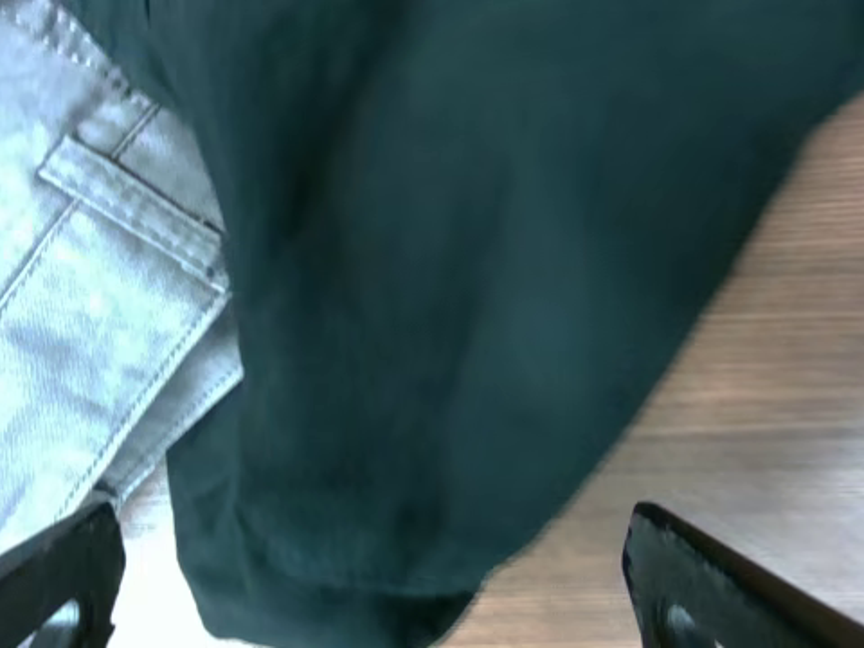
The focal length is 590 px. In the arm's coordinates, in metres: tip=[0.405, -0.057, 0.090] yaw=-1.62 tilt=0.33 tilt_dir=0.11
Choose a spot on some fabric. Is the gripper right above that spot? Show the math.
Fabric: at (20, 353)
Where the gripper would land: (392, 385)
Offset right in the image: about -0.080 m
Offset up in the image: about 0.022 m
Image right, in the arm's axes = (cos(yaw), sin(yaw)) = (cos(-1.62), sin(-1.62)) = (-0.049, -0.999)
Image up, in the arm's axes = (-sin(yaw), cos(yaw)) = (0.999, -0.049)
Move = offset right * image right + offset up * image up = -0.080 * (-0.049, -0.999) + 0.022 * (0.999, -0.049) = (0.026, 0.079) m
Target = tip + move = (0.405, -0.057) + (0.026, 0.079) = (0.431, 0.022) m
Length of the move = sqrt(0.026^2 + 0.079^2) = 0.083 m
Lined up (within 0.02 m)? 0.083 >= 0.02, so no
